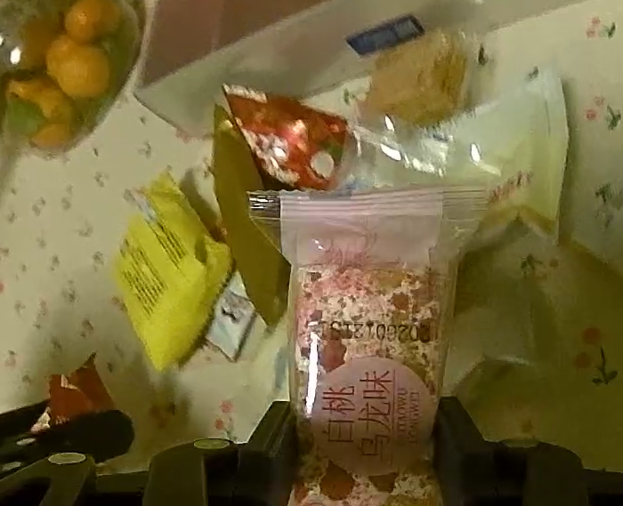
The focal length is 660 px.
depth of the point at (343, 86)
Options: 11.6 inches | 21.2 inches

11.6 inches

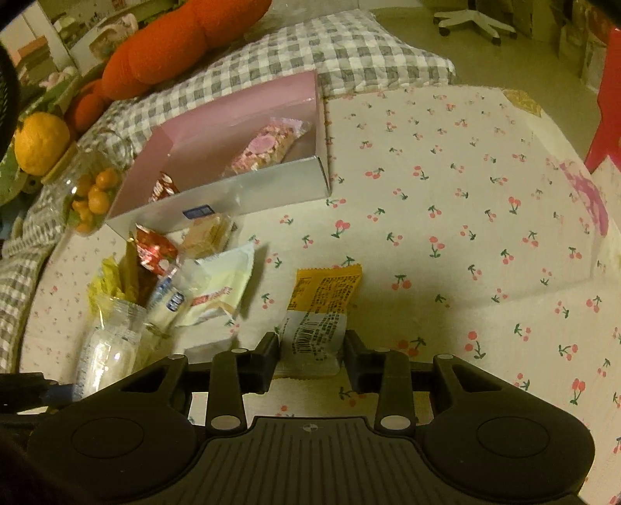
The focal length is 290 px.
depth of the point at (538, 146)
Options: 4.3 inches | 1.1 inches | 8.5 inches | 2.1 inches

8.5 inches

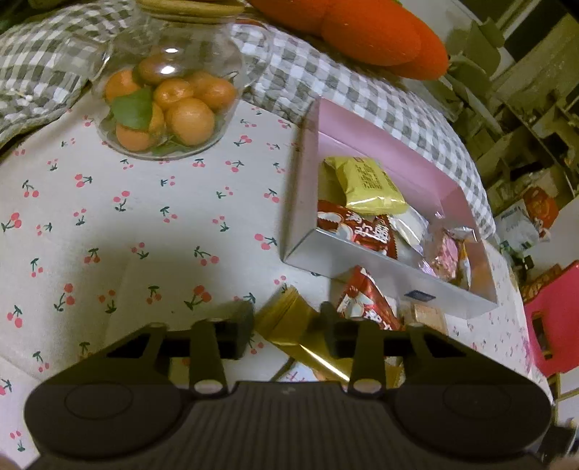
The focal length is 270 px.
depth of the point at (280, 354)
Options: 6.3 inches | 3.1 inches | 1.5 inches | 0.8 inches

6.3 inches

